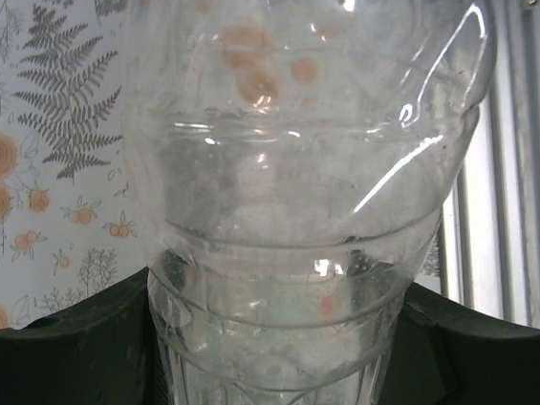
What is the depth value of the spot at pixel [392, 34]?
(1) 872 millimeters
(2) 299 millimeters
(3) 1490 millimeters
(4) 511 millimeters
(2) 299 millimeters
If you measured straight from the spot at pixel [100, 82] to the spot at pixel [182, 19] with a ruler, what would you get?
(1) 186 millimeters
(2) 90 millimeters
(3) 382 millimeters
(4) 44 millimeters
(2) 90 millimeters
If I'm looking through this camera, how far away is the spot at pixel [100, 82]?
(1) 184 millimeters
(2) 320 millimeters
(2) 320 millimeters
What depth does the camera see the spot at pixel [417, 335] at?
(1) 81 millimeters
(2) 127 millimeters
(1) 81 millimeters
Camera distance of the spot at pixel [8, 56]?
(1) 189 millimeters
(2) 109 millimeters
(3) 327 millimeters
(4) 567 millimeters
(3) 327 millimeters
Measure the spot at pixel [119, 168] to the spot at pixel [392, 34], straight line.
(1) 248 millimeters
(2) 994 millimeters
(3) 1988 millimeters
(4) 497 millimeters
(1) 248 millimeters
